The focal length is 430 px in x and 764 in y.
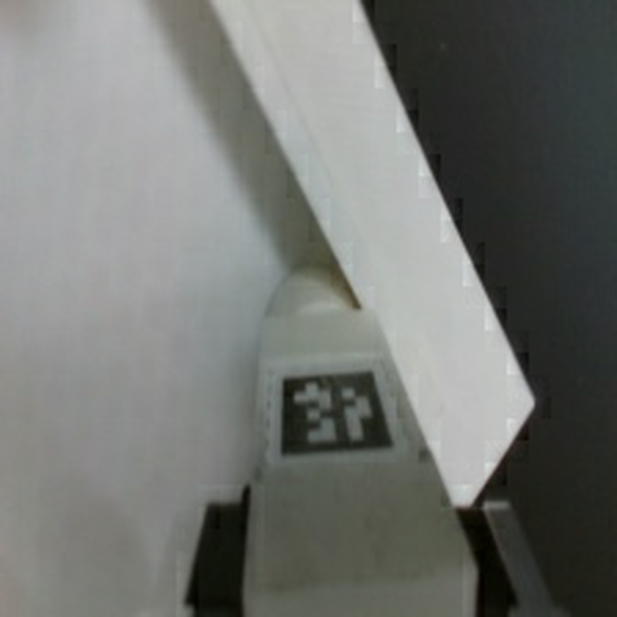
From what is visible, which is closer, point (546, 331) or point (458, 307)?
point (458, 307)

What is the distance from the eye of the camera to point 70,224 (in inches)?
5.32

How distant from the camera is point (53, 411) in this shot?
0.473 ft

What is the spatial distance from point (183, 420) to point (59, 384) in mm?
40

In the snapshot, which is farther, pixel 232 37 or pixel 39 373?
pixel 39 373

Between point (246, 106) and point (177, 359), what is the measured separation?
0.052m

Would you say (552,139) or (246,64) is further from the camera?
(552,139)

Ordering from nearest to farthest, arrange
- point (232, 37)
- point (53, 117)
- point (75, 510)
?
1. point (232, 37)
2. point (53, 117)
3. point (75, 510)

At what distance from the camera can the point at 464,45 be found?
0.453ft

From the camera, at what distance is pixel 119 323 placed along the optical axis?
5.55 inches

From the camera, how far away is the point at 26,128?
13.0 cm

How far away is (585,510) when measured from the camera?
0.168 m

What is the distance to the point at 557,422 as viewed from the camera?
0.161 meters

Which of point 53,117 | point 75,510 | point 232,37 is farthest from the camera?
point 75,510

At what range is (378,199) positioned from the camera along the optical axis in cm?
11.4

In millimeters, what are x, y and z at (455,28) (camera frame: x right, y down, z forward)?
(45, -49, 137)

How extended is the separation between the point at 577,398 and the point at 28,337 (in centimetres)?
18.9

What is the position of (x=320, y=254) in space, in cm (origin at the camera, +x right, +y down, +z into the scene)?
(0.3, -0.9, 14.2)

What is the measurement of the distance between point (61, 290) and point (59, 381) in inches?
0.69

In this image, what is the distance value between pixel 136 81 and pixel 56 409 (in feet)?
0.219

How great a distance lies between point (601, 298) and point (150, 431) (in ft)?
0.525

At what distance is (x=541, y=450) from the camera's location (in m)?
0.162

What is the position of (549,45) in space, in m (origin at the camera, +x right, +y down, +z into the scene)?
(0.076, -0.047, 0.141)
